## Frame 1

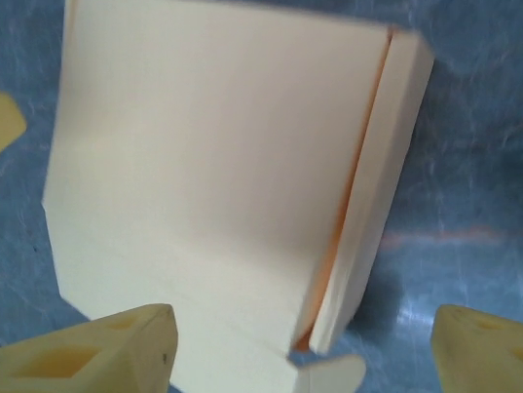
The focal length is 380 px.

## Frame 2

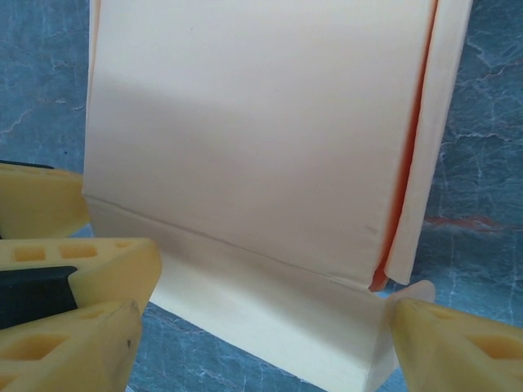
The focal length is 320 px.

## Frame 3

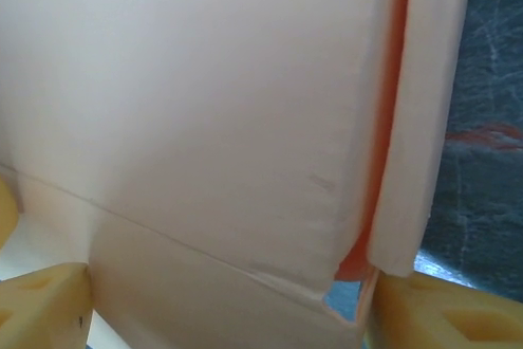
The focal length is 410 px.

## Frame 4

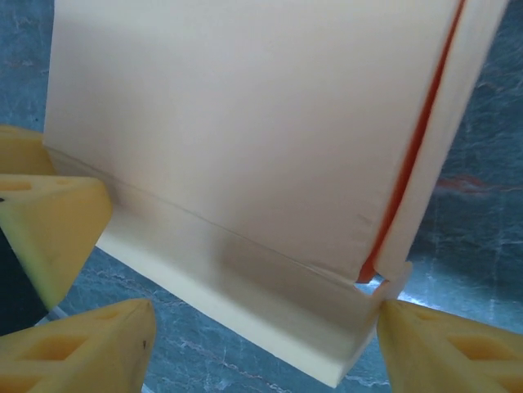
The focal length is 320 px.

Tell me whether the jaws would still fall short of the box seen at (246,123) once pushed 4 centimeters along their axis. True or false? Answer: false
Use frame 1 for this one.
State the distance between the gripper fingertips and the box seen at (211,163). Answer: About 6.3 centimeters from the box seen at (211,163).
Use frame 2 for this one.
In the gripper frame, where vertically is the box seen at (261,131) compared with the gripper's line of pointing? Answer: Estimate: 4.4 centimeters up.
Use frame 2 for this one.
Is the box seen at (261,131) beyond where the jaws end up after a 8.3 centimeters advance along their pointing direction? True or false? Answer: false
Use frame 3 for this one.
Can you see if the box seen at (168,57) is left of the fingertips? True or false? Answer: true
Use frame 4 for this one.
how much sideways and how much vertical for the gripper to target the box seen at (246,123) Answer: 0.5 centimeters to the left and 5.2 centimeters up, then it's aligned.
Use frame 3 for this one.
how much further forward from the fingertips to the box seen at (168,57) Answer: About 0.8 centimeters along the axis.
